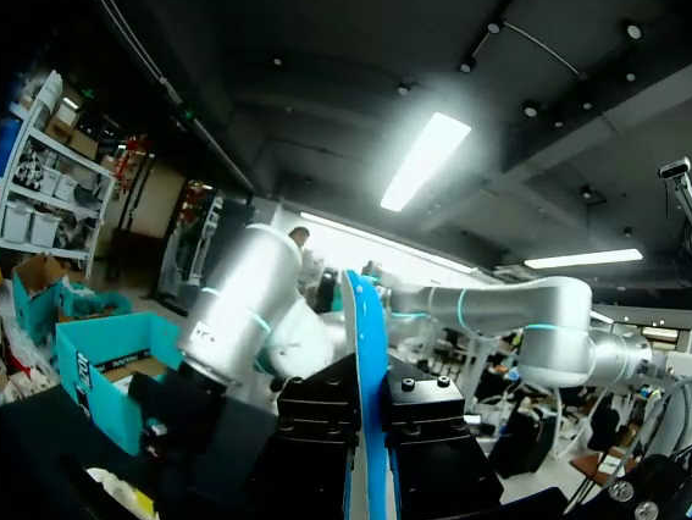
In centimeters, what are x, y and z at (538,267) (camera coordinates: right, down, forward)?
(322.7, 12.1, 346.5)

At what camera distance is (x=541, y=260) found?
10.363 feet

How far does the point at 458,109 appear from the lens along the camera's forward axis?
187.5cm

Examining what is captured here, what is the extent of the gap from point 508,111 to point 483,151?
660 millimetres

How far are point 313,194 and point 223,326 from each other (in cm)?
468.7

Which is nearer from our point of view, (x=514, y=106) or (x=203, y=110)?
(x=514, y=106)

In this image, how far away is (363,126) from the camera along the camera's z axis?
2.632 m

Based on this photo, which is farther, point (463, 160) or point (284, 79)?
point (463, 160)

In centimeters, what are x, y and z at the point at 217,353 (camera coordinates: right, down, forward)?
(-13.1, 9.2, 22.5)

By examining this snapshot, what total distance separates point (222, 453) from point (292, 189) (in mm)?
4738

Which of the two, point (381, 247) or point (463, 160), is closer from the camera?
point (463, 160)

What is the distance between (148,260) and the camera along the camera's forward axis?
3240 millimetres

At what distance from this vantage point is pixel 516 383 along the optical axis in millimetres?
1679

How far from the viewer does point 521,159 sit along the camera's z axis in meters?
1.778

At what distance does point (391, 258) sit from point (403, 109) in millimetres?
2899

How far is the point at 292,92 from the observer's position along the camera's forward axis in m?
2.402

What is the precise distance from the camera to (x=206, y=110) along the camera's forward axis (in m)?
2.470
